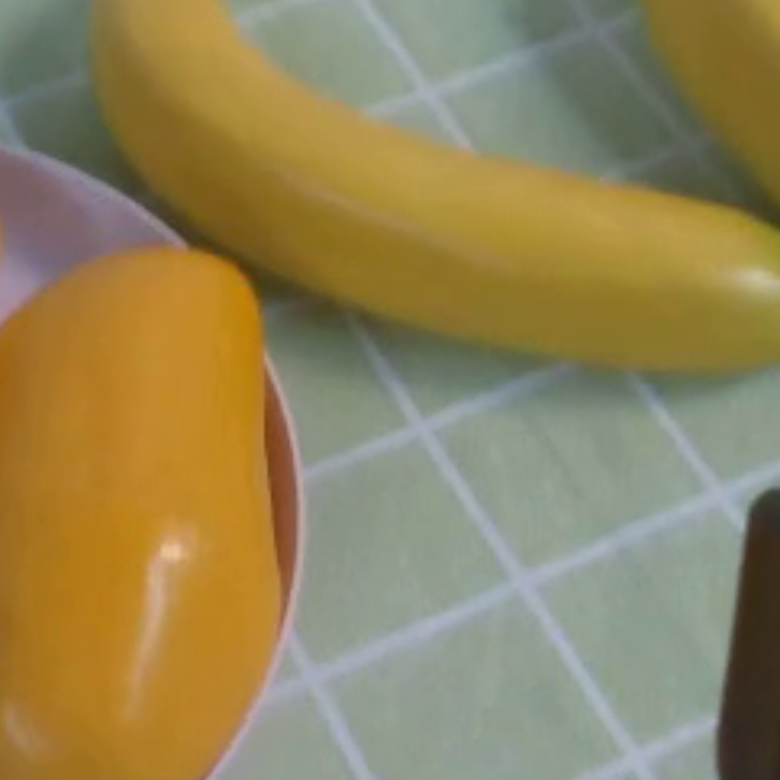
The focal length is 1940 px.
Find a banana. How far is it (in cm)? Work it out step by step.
Position in the image: (478, 249)
Edge pixels: (95, 3), (721, 369)
Apparent size = sqrt((721 - 95)^2 + (369 - 3)^2) = 725 px
True size ≈ 15.7 cm
Distance = focal length * true size / apparent size = 1940 * 15.7 / 725 = 42.0 cm
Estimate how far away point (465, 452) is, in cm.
40.6
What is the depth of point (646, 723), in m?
0.371
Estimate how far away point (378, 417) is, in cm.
41.2
